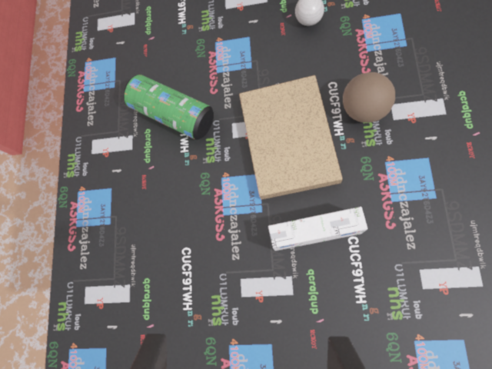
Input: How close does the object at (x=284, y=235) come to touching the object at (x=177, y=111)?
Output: 16.8 cm.
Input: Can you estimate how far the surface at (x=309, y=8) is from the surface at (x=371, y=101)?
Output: 18.1 cm.
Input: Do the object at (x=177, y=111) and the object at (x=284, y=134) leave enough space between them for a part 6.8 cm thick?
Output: No.
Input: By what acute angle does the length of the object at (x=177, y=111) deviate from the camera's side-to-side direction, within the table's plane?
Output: 29°.
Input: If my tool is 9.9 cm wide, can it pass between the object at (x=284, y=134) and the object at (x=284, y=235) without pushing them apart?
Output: No.
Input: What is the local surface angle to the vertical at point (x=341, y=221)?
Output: 90°.
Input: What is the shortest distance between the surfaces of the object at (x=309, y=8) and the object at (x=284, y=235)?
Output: 29.3 cm.
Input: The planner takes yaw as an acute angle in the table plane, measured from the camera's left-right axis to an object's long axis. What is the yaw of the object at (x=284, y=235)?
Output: 11°.
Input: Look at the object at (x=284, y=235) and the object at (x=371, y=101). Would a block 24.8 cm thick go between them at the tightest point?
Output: No.
